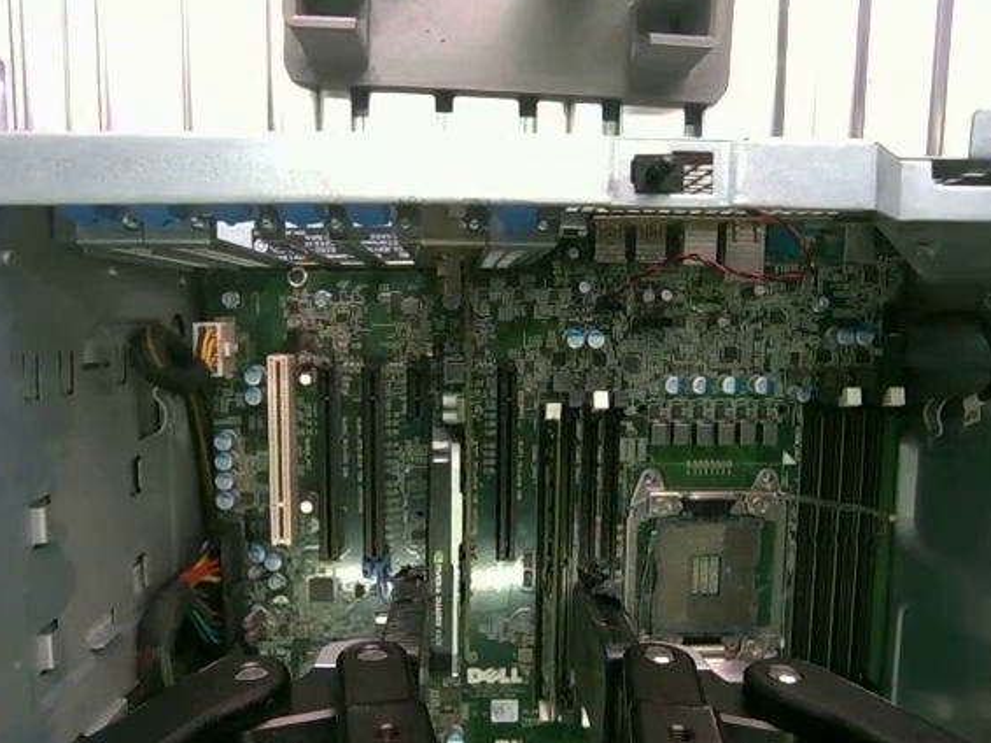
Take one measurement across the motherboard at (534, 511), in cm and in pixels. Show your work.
Actual span ≈ 27.4 cm
Endpoints: (245, 544), (826, 479)
Apparent span = √((826 − 245)² + (544 − 479)²) = 585 px
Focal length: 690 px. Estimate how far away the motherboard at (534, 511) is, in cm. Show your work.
Depth = focal length × actual span / apparent span = 690 × 27.4 / 585 = 32.3 cm
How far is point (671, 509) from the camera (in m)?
0.32
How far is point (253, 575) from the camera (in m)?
0.32
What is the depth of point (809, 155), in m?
0.16
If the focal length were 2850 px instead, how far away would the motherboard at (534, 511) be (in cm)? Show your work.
Depth = focal length × actual span / apparent span = 2850 × 27.4 / 585 = 133.5 cm
